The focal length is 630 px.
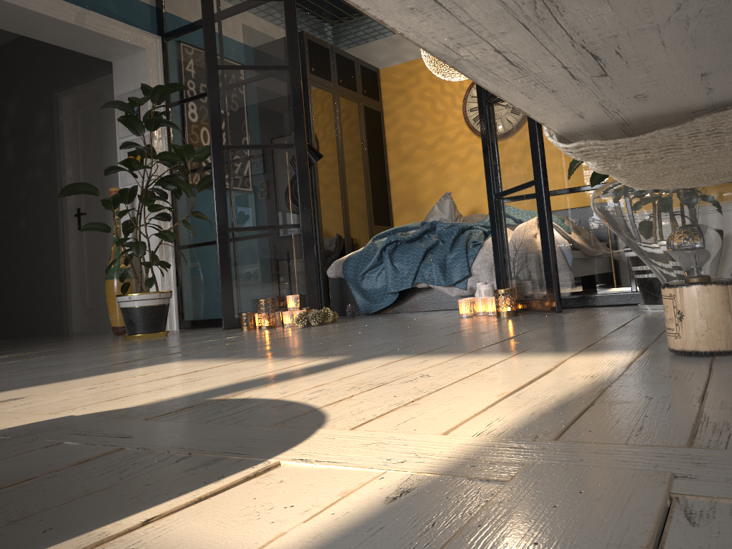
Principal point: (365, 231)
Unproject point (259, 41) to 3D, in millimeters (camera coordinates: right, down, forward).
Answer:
(-737, -1311, 4361)

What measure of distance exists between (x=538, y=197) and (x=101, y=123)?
438cm

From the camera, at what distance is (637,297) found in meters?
3.25

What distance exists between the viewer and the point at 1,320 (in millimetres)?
6384

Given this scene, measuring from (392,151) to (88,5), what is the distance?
3.45m

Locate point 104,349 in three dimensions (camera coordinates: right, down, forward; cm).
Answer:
(-139, 63, 336)

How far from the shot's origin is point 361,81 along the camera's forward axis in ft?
22.1

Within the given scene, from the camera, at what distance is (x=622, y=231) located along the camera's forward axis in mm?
1465

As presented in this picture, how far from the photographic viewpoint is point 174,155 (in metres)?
4.34

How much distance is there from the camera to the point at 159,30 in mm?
5150

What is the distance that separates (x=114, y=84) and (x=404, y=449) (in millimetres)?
5077

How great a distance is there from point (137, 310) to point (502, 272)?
2317 millimetres

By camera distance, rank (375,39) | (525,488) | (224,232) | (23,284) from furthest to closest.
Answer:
(375,39) > (23,284) > (224,232) > (525,488)

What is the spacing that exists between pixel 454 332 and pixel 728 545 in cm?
206

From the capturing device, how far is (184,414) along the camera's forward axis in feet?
4.10

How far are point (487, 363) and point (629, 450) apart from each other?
0.84m

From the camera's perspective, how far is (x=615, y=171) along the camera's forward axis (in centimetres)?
81

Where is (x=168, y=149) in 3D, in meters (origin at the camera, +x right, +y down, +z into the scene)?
(-1.58, -0.65, 5.05)

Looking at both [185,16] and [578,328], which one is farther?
[185,16]

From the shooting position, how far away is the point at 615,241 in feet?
10.9

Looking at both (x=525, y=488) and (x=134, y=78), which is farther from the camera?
(x=134, y=78)

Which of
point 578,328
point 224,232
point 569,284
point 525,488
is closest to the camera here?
point 525,488
